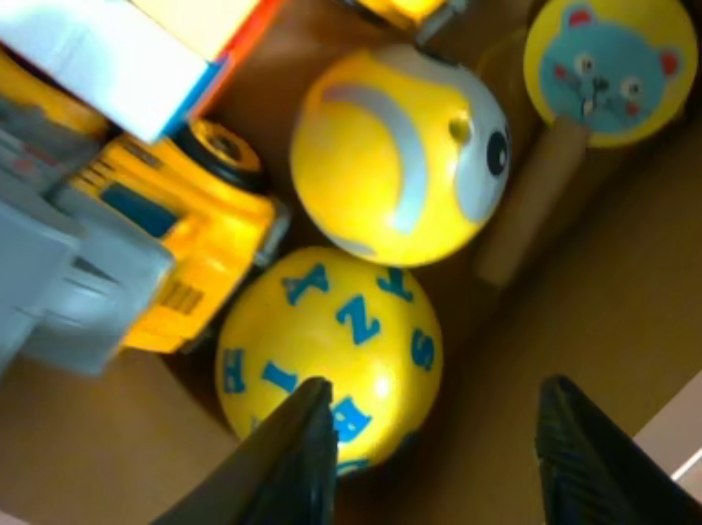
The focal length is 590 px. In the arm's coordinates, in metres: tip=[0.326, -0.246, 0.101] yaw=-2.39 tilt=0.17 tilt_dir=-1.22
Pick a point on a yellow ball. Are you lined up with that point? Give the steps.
Yellow ball: pixel (332, 321)
Going straight down, the gripper lands at: (422, 264)
Offset right in the image ≈ -0.023 m
Offset up in the image ≈ -0.014 m
Image right, in the arm's axes = (cos(yaw), sin(yaw)) = (cos(-2.39), sin(-2.39)) = (-0.731, -0.683)
Image up, in the arm's axes = (-sin(yaw), cos(yaw)) = (0.683, -0.731)
Move = offset right × image right + offset up × image up = -0.023 × (-0.731, -0.683) + (-0.014) × (0.683, -0.731) = (0.007, 0.026) m
New position = tip + move = (0.326, -0.246) + (0.007, 0.026) = (0.333, -0.220) m
Length of the move = √(0.007² + 0.026²) = 0.027 m
Lined up (within 0.02 m)? 0.027 ≥ 0.02, so no
